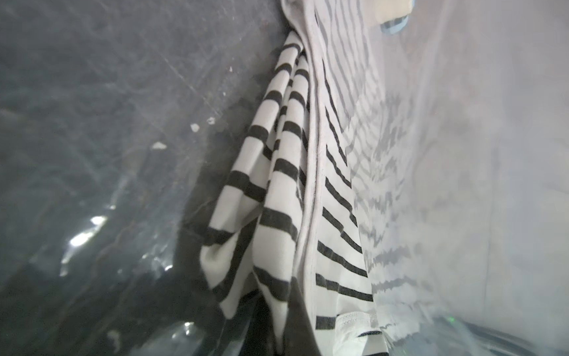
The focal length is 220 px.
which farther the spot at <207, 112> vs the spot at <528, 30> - The spot at <528, 30>.
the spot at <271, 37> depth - 10.3 centimeters.
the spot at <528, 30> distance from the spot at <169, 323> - 54.0 centimeters.
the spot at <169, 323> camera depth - 6.2 centimeters.
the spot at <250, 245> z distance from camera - 8.5 centimeters.
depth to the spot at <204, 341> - 7.2 centimeters.
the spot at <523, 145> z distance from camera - 39.6 centimeters.
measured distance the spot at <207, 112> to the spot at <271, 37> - 5.5 centimeters.
